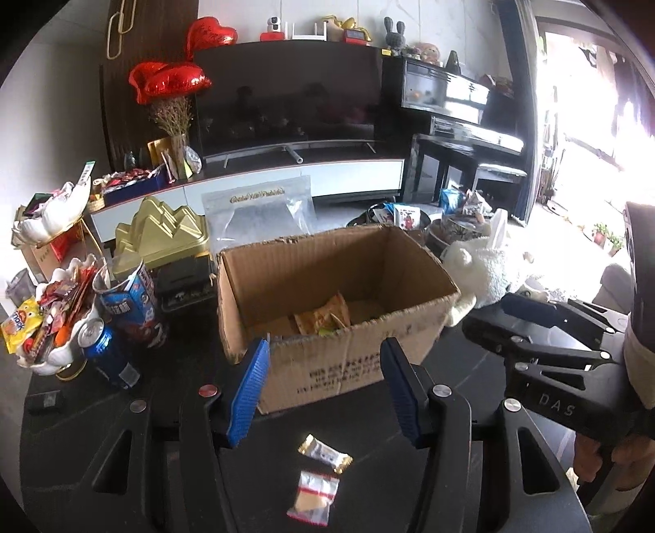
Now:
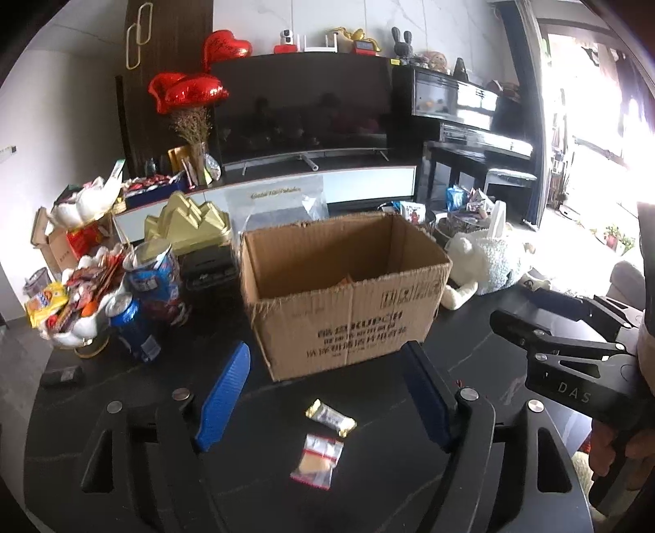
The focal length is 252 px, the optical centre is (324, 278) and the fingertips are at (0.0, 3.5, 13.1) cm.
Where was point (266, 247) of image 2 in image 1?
[247, 267]
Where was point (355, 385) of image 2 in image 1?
[348, 416]
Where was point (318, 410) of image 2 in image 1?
[311, 446]
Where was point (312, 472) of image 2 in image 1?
[309, 509]
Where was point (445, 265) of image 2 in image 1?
[452, 296]
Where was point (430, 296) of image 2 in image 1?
[433, 326]
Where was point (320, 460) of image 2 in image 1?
[317, 497]
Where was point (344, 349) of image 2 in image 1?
[337, 382]
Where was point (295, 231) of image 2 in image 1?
[280, 248]
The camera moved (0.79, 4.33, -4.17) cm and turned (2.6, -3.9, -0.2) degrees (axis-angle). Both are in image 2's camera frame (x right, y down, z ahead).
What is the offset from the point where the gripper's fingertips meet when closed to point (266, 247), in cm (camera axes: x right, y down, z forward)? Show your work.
Match in image 1: (247, 267)
Lens distortion: small
Without the rotation = (247, 267) rotated by (-2.6, 3.9, 0.2) degrees = (265, 278)
Disparity in y = 278 - 247 = 31 px
Pixels from centre = 278 - 278 = 0 px
Depth = (focal length * move down - pixels from centre * move ahead) / disparity = (252 * 4.33 - 0 * (-4.17)) / 31 = (1091.16 - 0) / 31 = 1091.16 / 31 = 35.2 cm
Right of the camera = (x - centre x) * depth / focal length = (266 - 324) * 35.2 / 252 = -8.1 cm
Down from the camera = (y - centre y) * depth / focal length = (247 - 278) * 35.2 / 252 = -4.3 cm
From the fingertips = (right, down, depth) - fingertips = (-8.1, -4.3, 35.2) - (0.0, 3.5, 13.1) = (-8.1, -7.8, 22.1) cm
Would closing now pinch that exact spot? no
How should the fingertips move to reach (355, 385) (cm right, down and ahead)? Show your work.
Match in image 1: (348, 416)
Lens distortion: too large to triangulate
Estimated depth: about 31.1 cm
Right of the camera: about 4.1 cm
Down from the camera: about 14.1 cm
From the fingertips = (right, down, depth) - fingertips = (4.1, 14.1, 31.1) - (0.0, 3.5, 13.1) = (4.1, 10.6, 18.0) cm
Would closing now pinch that exact spot? no
